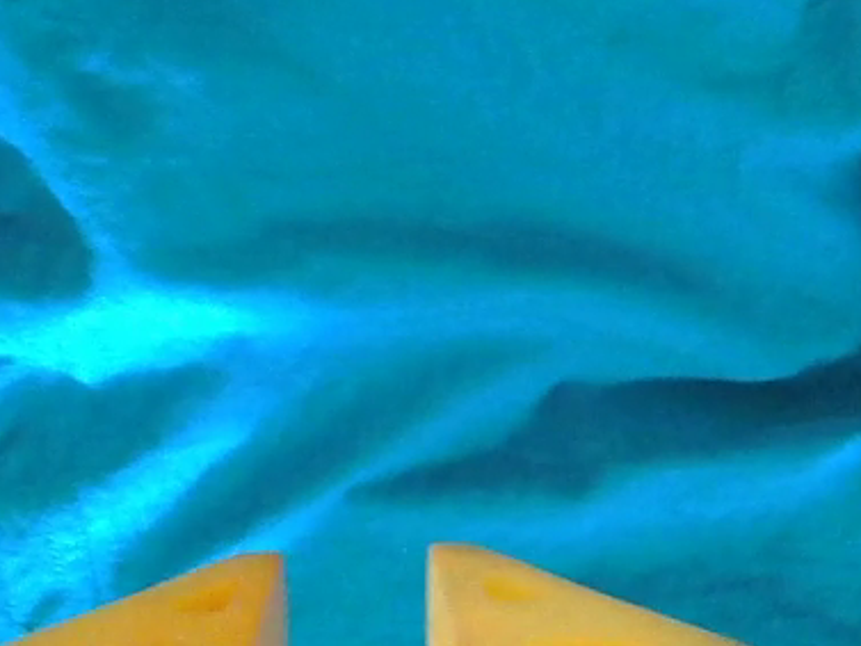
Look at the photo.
Is the blue cloth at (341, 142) beyond where the jaws end up after a 6 cm advance along their pointing direction? (yes/no)
Yes.
Tell me how to nudge the arm so it's aiming right at the blue cloth.
You'd go 0.2 cm left and 0.8 cm up.
